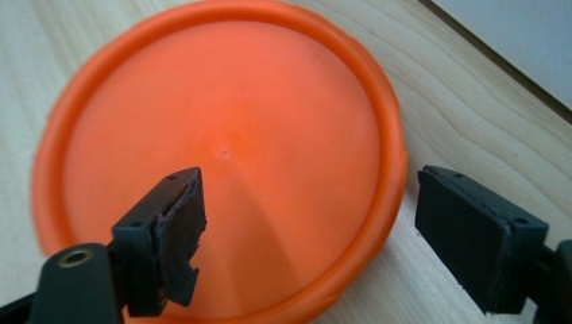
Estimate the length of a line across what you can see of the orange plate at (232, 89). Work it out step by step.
True span ≈ 14.5 cm
Opposite edges: (35, 161), (405, 161)
Apparent span = 405 - 35 = 370 px
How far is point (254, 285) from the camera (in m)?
0.09
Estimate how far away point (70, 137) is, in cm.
13.0
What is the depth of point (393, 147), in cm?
10.3
